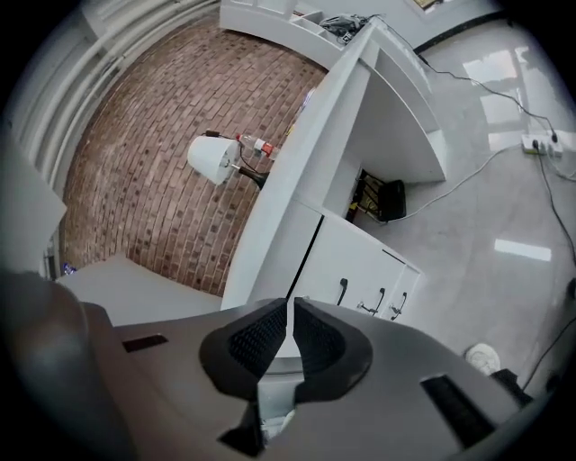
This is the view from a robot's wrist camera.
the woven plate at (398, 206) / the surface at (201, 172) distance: no woven plate visible
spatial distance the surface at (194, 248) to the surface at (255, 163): 64 cm
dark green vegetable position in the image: no dark green vegetable in this image
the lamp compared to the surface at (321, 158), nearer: the surface at (321, 158)
